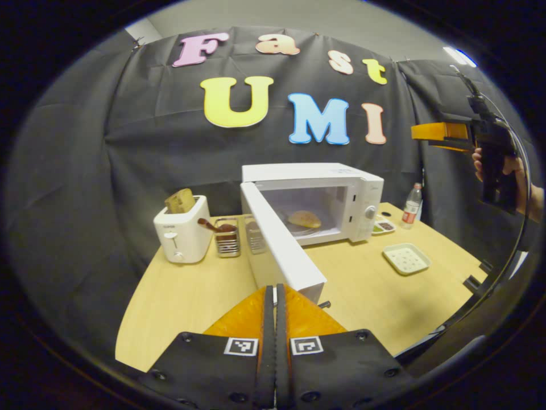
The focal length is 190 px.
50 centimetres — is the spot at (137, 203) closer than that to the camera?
No.
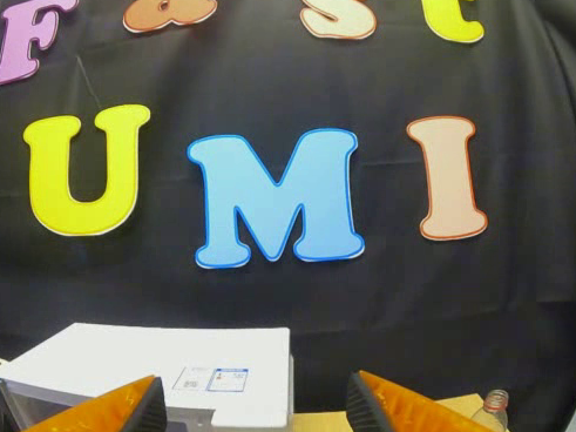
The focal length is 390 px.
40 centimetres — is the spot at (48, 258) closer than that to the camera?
No.
